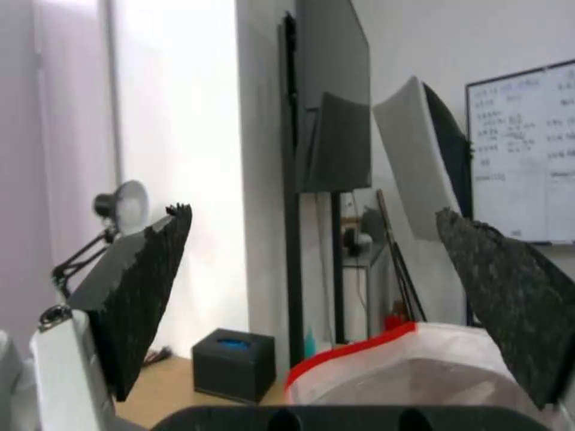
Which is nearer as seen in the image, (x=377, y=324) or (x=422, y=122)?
(x=422, y=122)

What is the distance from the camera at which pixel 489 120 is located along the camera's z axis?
92.99 inches

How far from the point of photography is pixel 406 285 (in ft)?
9.558

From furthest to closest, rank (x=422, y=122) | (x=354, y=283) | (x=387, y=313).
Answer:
(x=387, y=313), (x=354, y=283), (x=422, y=122)

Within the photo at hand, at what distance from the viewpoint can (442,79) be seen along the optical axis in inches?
108.28

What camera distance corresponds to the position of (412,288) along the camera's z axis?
9.510ft

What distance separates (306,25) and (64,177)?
1.066 meters

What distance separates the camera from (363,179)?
1423mm

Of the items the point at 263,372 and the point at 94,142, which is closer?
the point at 263,372

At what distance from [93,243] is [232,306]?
0.461 m

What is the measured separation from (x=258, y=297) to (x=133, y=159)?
598mm

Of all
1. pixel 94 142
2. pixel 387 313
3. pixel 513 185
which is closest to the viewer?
pixel 94 142

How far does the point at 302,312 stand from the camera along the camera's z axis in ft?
3.083

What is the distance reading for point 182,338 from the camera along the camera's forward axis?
99.4cm

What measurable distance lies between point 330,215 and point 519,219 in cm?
184.5

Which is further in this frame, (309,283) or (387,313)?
(387,313)

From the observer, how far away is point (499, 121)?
2.330 meters

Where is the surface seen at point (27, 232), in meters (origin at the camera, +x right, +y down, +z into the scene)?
(-1.041, 0.052, 1.157)

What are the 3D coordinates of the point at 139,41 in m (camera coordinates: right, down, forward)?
(-0.512, -0.449, 0.998)

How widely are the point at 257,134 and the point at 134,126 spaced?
47.5 centimetres

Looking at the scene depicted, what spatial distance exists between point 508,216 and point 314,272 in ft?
6.515

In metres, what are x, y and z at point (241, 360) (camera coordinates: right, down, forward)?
(-0.116, 0.272, 0.727)

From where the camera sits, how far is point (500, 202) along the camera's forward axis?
2.378m
